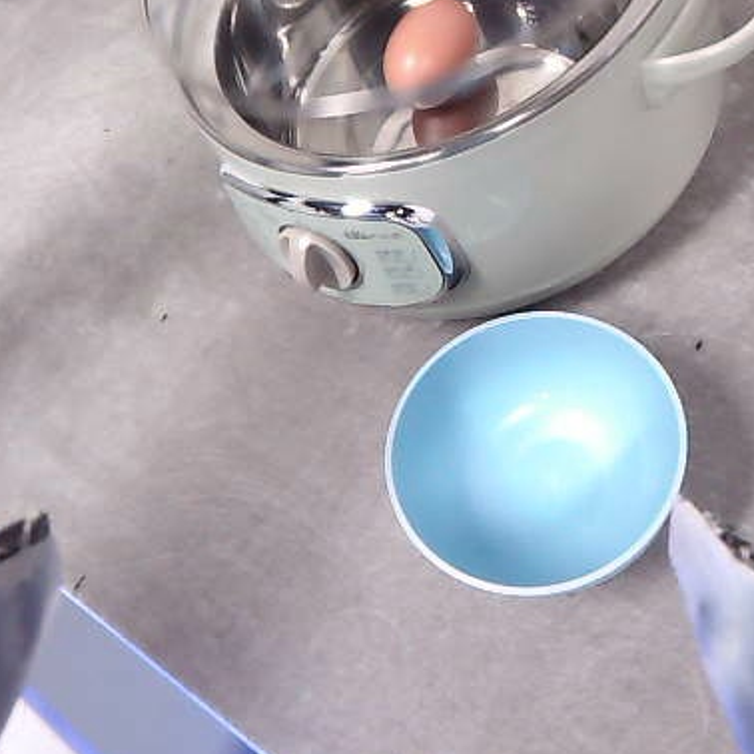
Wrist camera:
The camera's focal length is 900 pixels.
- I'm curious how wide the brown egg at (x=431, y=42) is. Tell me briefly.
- Side to side, the width of the brown egg at (x=431, y=42) is about 4.9 centimetres.
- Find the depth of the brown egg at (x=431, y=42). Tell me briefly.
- The estimated depth of the brown egg at (x=431, y=42) from the camera is 43.1 centimetres.
